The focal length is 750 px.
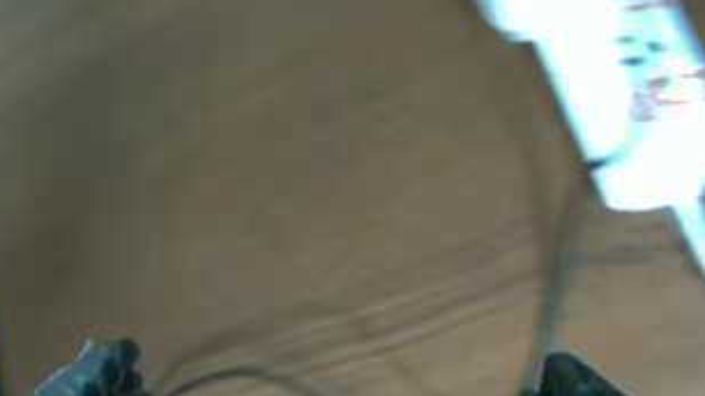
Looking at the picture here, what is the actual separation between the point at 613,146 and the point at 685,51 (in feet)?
0.197

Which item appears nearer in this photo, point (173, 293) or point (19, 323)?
point (173, 293)

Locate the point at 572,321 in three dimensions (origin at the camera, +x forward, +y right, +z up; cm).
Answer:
(40.7, 11.6, -6.4)

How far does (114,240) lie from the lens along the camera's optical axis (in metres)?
0.527

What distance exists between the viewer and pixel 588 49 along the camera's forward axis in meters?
0.387

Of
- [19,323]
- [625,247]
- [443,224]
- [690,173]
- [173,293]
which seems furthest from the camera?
[19,323]

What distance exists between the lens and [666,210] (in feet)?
1.289

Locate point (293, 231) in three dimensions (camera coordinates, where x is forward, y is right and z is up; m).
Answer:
(0.474, -0.037, -0.020)

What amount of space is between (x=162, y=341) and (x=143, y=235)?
7.2 cm

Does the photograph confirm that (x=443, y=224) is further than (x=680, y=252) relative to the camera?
Yes

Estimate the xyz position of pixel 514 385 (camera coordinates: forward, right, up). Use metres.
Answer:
(0.416, 0.087, -0.099)

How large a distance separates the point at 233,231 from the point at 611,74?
252mm

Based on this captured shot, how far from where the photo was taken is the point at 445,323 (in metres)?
0.433

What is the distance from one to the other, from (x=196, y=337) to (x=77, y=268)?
0.112 metres

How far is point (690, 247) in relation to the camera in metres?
0.388

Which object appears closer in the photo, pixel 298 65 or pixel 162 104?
pixel 298 65

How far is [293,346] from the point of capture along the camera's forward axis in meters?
0.468

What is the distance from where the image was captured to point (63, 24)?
56.7cm

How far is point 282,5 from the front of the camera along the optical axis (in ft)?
1.614

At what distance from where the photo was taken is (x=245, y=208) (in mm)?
489

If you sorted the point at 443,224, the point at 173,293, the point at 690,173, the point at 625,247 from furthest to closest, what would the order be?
the point at 173,293 → the point at 443,224 → the point at 625,247 → the point at 690,173

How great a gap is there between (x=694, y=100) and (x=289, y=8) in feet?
0.842

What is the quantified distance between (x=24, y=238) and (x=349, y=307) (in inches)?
10.45
